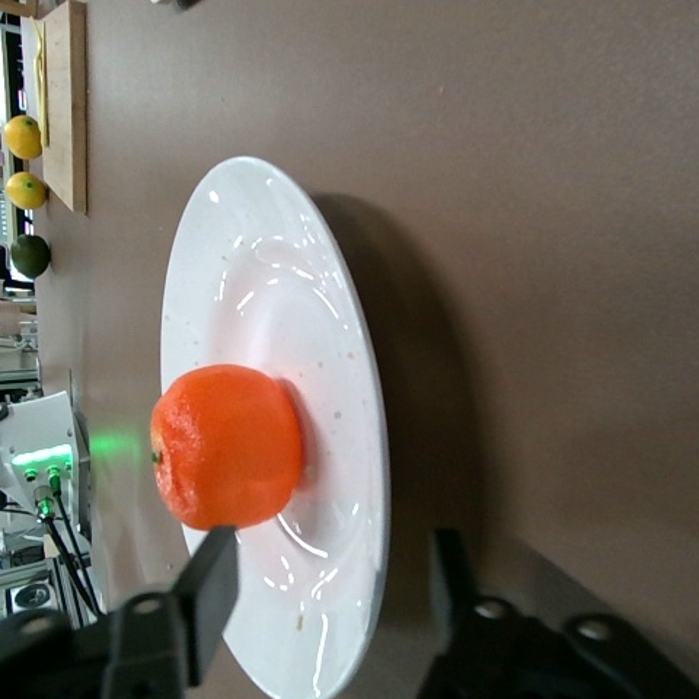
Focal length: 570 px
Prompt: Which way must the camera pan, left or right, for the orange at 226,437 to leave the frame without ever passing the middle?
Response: right

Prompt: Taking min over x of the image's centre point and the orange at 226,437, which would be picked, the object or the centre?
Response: the object

